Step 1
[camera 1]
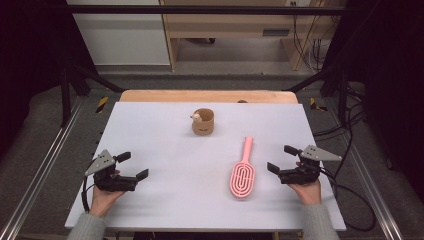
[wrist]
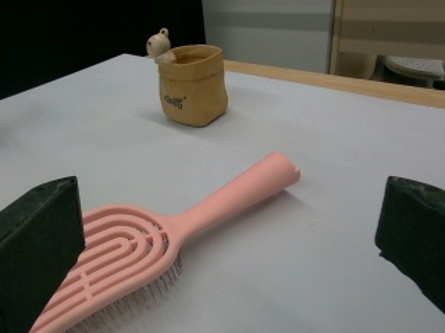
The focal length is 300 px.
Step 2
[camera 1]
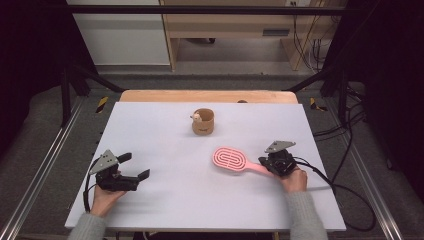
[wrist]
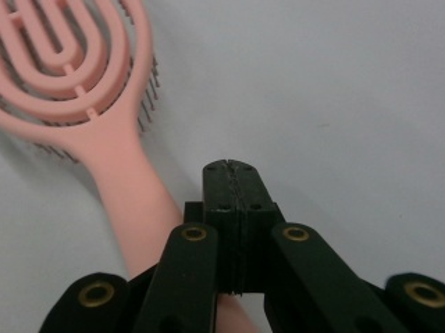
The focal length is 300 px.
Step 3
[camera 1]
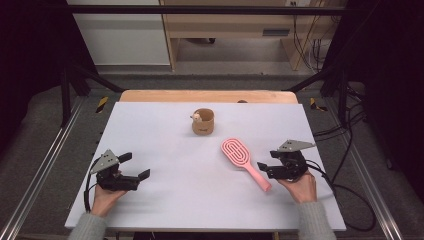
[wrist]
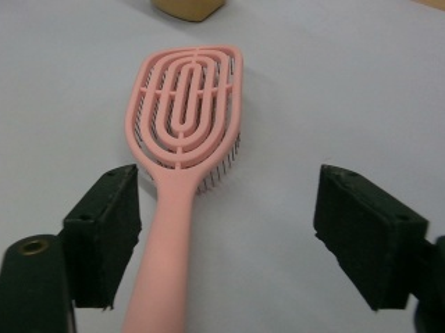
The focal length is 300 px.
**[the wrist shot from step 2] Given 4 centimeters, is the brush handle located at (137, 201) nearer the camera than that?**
no

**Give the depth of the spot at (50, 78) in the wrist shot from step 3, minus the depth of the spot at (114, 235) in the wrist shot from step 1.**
6.0 centimeters

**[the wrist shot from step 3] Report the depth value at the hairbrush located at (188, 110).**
18.8 centimeters

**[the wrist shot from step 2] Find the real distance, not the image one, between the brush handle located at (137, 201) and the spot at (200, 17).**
12.8 centimeters

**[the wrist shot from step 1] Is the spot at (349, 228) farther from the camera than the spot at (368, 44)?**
no

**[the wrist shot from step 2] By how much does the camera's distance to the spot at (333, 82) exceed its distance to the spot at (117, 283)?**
10.6 centimeters

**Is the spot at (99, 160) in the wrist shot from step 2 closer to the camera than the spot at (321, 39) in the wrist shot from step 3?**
yes

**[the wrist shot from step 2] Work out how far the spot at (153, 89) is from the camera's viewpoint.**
14.3 centimeters

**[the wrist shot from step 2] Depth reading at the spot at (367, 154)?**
14.5 centimeters

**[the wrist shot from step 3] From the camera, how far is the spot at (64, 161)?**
20.4 centimeters

